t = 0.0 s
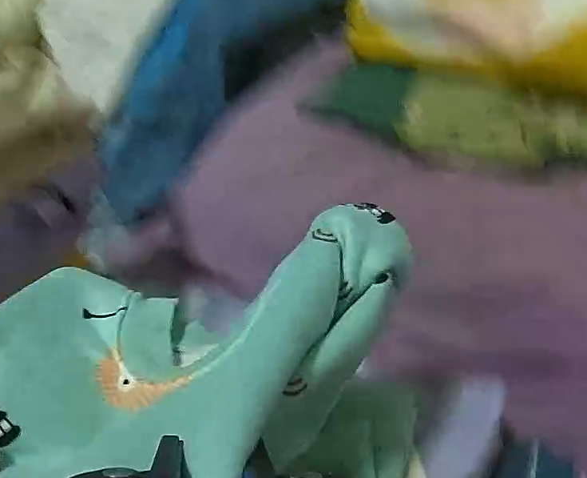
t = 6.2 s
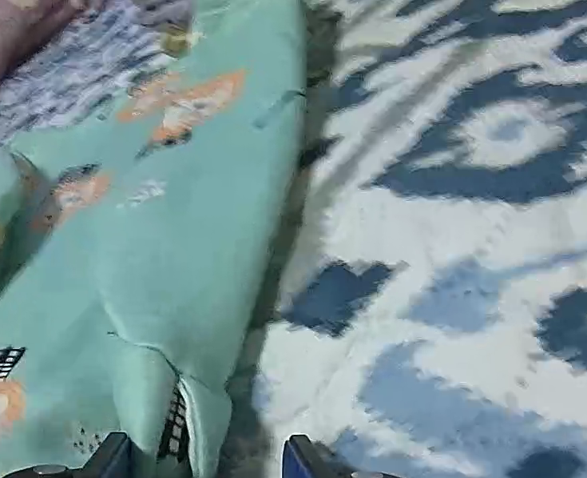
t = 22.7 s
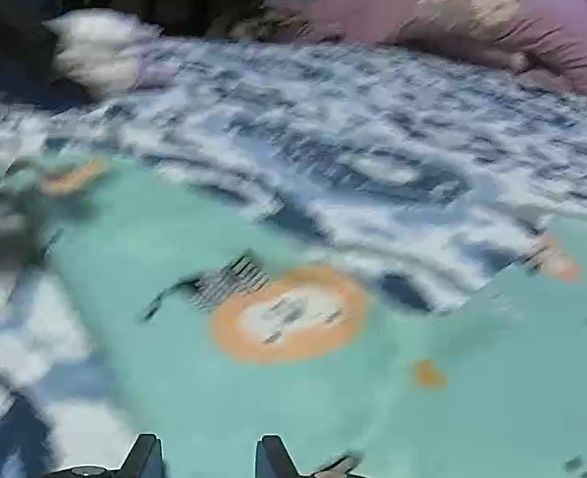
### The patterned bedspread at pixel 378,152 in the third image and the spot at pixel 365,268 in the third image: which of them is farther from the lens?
Probably the patterned bedspread at pixel 378,152 in the third image.

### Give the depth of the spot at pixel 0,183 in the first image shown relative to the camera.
30.2 centimetres, roughly.

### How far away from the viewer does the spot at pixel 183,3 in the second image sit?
The depth is 47.6 centimetres.

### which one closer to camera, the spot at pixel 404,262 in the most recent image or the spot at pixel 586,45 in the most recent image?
The spot at pixel 404,262 in the most recent image is nearer.

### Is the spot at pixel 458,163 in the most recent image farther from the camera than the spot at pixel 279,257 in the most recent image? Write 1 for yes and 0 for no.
1

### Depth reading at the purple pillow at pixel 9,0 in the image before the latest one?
121.5 centimetres or so.

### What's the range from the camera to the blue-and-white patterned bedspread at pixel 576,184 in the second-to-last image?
Looks like 17.3 centimetres.

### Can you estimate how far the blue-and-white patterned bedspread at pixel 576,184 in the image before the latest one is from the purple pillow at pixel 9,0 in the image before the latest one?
Approximately 139.3 centimetres.

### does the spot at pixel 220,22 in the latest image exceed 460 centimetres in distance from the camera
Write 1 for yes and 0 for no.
0

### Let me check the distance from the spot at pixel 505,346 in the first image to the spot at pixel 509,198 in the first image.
Around 10.6 centimetres.

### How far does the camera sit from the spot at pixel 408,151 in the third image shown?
Close to 51.0 centimetres.

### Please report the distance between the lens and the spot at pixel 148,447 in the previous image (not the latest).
The spot at pixel 148,447 in the previous image (not the latest) sits about 14.2 centimetres away.

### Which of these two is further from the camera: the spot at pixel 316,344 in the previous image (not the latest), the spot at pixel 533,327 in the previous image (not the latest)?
Farther: the spot at pixel 316,344 in the previous image (not the latest)

